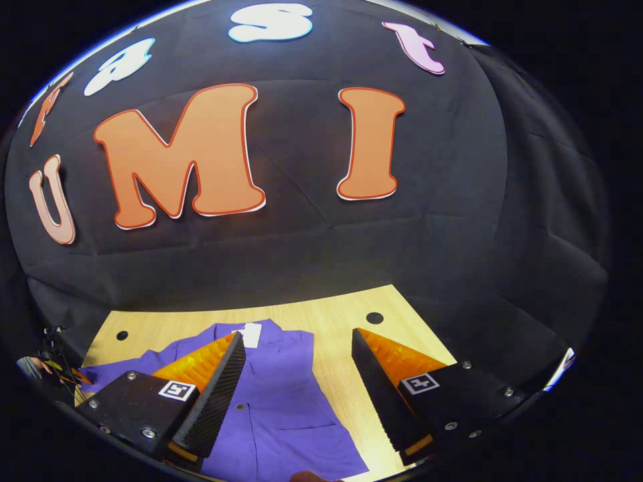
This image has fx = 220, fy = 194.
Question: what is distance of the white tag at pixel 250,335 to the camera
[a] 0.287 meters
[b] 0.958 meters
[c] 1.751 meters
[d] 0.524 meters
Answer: d

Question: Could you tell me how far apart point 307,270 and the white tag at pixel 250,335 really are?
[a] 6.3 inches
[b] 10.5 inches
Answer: b

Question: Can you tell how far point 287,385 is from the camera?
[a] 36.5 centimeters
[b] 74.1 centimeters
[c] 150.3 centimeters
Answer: a

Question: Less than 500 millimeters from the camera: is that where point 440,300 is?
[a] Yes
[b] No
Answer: b

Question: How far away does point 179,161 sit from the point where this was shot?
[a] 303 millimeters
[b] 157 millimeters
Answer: a

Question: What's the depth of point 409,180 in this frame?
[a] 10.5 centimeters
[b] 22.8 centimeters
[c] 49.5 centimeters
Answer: c

